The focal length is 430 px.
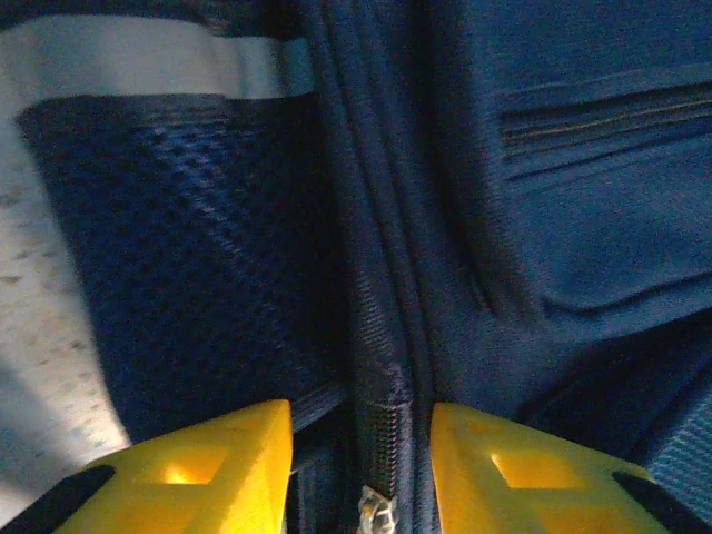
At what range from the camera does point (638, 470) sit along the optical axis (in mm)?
64

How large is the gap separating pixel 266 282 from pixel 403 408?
1.53 inches

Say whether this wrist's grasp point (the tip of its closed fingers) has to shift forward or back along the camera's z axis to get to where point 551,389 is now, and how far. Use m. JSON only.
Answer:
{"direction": "forward", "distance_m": 0.034}

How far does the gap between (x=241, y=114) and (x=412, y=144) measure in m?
0.034

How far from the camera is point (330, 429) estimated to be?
10.2 cm

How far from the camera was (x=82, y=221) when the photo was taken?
7.9cm

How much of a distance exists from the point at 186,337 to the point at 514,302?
73mm

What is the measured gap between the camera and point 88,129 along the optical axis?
2.94 inches

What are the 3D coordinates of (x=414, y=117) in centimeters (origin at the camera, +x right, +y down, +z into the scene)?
(1.2, -3.1, 8.9)

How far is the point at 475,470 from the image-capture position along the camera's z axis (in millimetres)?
64

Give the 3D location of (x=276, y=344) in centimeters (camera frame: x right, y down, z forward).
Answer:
(-1.7, 1.7, 9.3)

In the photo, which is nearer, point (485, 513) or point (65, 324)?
point (485, 513)

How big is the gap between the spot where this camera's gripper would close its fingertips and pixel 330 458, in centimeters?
1.5

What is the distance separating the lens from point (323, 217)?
95 mm

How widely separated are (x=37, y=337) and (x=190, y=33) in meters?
0.071

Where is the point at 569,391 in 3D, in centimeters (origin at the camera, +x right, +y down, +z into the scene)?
(6.4, 3.8, 13.0)

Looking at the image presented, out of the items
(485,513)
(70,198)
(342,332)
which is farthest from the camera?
(342,332)

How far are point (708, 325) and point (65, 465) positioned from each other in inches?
7.14

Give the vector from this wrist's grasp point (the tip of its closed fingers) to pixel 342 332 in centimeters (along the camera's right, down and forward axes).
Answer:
(-0.4, -1.9, 0.8)

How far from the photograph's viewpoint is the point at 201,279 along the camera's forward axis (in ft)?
0.278

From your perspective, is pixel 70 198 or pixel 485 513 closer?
pixel 485 513

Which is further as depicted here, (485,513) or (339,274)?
(339,274)

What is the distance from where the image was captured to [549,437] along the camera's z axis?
7.3 centimetres

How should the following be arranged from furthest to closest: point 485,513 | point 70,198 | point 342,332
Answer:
1. point 342,332
2. point 70,198
3. point 485,513

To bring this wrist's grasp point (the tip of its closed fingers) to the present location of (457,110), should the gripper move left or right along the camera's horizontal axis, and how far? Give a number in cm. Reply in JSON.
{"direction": "right", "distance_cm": 2.0}

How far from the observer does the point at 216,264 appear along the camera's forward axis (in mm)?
85

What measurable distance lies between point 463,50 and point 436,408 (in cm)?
7.2
